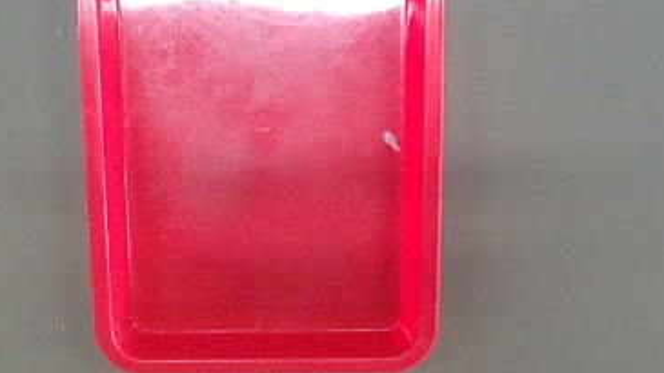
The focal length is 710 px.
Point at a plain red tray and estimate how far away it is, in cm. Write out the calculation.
Pixel: (266, 73)
Edge pixels: (86, 155), (441, 151)
Apparent size = sqrt((441 - 86)^2 + (155 - 151)^2) = 355 px
Real size: about 26.6 cm
Distance from the camera = focal length * real size / apparent size = 710 * 26.6 / 355 = 53.2 cm
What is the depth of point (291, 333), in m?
0.570
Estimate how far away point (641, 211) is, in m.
0.558
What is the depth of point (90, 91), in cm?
51.7
